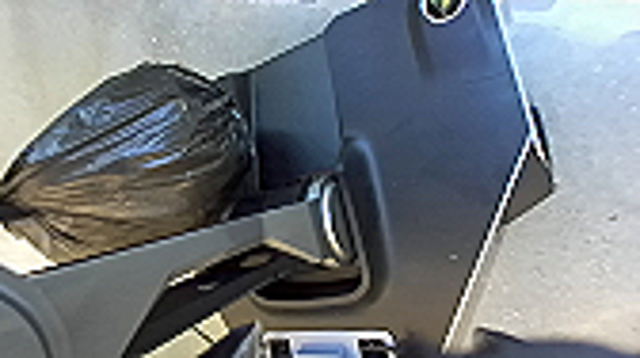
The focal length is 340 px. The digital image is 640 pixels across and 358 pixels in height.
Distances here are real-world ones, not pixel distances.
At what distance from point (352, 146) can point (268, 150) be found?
7.44 inches

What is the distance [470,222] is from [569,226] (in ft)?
1.15

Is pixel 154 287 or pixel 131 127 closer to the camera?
pixel 154 287

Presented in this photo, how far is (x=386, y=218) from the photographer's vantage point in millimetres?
460

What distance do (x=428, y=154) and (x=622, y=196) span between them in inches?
16.26

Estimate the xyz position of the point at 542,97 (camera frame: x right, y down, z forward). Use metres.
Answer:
(0.409, -0.150, 0.628)

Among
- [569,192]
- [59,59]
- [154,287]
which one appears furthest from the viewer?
[59,59]

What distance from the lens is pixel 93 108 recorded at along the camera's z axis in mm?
376

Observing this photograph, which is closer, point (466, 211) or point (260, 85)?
point (466, 211)

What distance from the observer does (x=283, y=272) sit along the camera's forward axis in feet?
1.27

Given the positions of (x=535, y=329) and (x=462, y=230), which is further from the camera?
(x=535, y=329)

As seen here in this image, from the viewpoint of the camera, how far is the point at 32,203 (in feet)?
1.27

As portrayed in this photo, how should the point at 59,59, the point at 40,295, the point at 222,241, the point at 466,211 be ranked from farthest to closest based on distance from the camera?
the point at 59,59 > the point at 466,211 > the point at 222,241 > the point at 40,295

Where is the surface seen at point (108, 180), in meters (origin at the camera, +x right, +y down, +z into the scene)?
(-0.226, 0.002, 0.370)

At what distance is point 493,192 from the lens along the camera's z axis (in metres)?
0.40

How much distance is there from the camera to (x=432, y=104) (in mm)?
443

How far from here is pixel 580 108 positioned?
23.90 inches

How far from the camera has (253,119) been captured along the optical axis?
63.4cm

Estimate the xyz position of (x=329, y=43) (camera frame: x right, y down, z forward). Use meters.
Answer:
(0.016, -0.208, 0.530)

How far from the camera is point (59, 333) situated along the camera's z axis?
164 millimetres

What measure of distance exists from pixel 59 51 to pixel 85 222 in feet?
4.26

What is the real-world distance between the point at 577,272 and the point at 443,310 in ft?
1.23

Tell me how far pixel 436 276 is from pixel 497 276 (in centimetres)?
33.6
